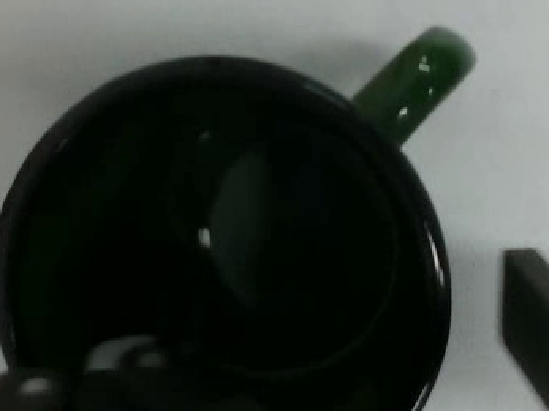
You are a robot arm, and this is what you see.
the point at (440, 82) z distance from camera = 0.22 metres.
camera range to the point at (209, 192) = 0.25 metres.
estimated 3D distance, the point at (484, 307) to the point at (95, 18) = 0.13 metres.
